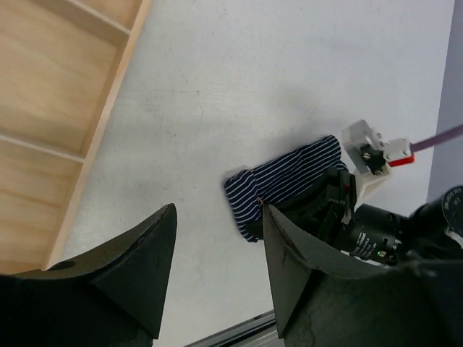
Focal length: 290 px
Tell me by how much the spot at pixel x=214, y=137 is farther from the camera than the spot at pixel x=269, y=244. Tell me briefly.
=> About 21.7 cm.
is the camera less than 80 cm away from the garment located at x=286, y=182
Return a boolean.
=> True
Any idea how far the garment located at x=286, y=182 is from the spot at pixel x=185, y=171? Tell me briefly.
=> I get 13.8 cm.
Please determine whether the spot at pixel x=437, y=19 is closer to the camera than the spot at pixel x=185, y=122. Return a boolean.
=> False
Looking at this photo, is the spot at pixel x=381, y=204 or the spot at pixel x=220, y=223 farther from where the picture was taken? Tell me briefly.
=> I think the spot at pixel x=381, y=204.
